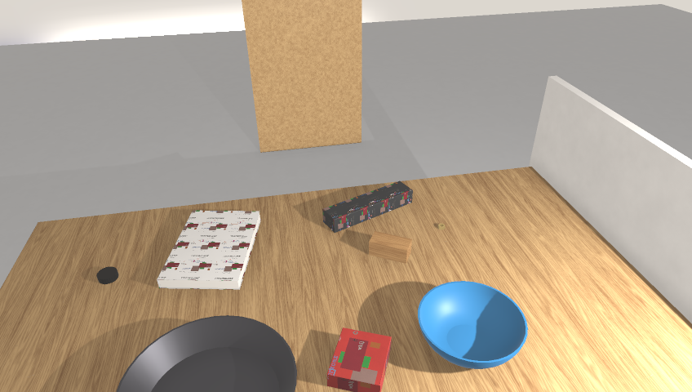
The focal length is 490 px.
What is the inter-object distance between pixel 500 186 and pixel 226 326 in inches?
27.74

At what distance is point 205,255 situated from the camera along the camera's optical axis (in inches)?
36.20

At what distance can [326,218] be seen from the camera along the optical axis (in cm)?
102.0

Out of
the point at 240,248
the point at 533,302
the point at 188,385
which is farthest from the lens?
the point at 240,248

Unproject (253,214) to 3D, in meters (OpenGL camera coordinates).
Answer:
(-0.194, -0.038, -1.028)

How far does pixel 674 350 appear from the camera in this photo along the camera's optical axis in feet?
2.458

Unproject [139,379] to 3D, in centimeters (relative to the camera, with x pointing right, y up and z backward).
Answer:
(-29.0, -25.7, -68.9)

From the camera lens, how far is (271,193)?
2.320 metres

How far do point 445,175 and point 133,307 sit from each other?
6.037 ft

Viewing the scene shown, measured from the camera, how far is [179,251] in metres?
0.931

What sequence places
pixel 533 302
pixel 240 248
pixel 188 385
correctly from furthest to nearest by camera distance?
pixel 240 248 → pixel 533 302 → pixel 188 385

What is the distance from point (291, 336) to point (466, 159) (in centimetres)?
197.0

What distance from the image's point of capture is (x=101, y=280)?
88.4 cm

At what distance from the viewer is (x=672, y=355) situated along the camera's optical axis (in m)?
0.742

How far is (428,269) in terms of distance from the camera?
91.1 centimetres

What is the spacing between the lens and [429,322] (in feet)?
2.547

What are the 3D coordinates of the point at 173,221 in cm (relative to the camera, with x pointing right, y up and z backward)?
(-36.8, -5.5, -104.7)

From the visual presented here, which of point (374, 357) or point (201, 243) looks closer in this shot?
point (374, 357)

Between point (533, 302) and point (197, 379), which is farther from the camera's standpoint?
point (533, 302)

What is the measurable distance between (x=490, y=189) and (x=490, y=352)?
0.477 m

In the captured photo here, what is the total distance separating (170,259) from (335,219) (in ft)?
1.061

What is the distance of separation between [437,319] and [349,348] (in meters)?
0.158
